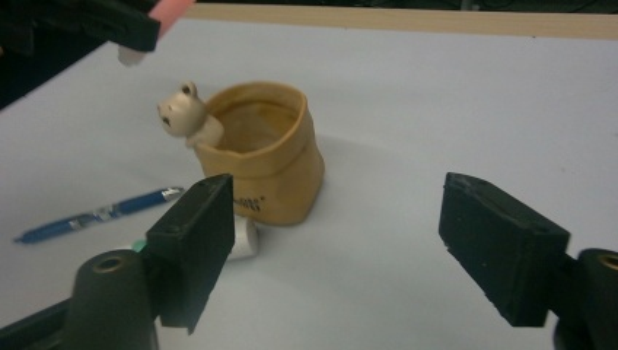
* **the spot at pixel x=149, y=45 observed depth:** 203 millimetres.
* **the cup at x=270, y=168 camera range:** 178 millimetres.
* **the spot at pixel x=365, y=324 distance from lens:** 176 millimetres.
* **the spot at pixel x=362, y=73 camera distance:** 325 millimetres.
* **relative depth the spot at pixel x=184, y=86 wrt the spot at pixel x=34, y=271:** -76 millimetres.
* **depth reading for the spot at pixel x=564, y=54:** 279 millimetres.
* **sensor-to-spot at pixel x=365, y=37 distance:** 369 millimetres.
